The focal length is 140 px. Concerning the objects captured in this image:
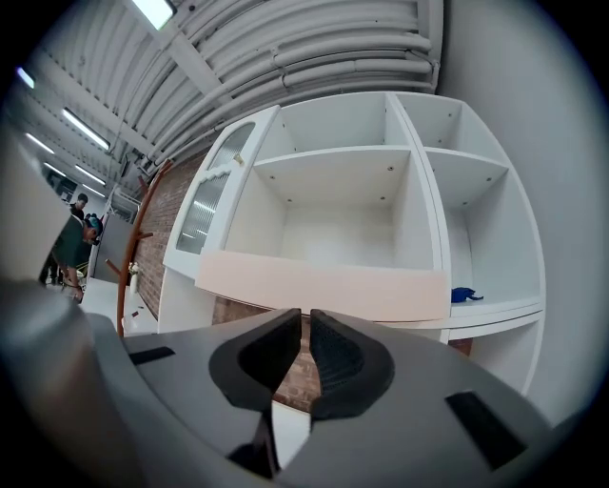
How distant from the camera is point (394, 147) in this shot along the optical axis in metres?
0.240

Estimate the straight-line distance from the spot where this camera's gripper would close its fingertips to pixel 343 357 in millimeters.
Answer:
54

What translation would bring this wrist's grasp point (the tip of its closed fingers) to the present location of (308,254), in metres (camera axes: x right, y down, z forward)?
(0.015, -0.007, 0.376)

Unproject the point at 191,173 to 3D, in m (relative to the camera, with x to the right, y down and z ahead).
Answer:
(-1.211, -0.710, 1.202)

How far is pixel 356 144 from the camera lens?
515mm

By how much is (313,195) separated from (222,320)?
2.267 feet

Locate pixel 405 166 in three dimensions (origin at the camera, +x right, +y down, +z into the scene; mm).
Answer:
(219, -165, 260)

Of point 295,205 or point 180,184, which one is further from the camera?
point 180,184

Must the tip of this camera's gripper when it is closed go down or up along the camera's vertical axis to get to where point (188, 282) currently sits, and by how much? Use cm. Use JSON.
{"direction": "down", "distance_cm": 10.2}

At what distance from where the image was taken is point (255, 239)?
15.33 inches

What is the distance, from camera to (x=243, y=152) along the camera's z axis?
1.200 ft

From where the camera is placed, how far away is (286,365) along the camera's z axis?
8.0 centimetres

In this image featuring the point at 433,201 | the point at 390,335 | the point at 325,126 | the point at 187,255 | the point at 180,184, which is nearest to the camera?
the point at 390,335

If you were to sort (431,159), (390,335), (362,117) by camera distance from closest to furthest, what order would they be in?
(390,335), (431,159), (362,117)

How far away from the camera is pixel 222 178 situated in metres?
0.368

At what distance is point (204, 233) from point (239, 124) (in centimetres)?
49.7

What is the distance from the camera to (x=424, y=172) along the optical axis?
20.6 centimetres

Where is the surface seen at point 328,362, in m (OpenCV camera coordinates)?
(0.014, 0.075, 0.073)

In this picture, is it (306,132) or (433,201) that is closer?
(433,201)

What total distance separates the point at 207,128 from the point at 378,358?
1866mm

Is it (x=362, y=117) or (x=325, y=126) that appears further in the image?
(x=325, y=126)

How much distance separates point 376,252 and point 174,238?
63.9 centimetres

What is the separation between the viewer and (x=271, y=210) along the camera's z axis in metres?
0.454

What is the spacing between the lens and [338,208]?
0.493 meters

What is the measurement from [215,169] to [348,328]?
0.532 meters

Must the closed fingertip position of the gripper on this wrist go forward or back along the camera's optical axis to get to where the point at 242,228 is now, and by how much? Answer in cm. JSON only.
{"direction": "forward", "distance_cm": 23.2}

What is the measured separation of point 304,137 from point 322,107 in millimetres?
150
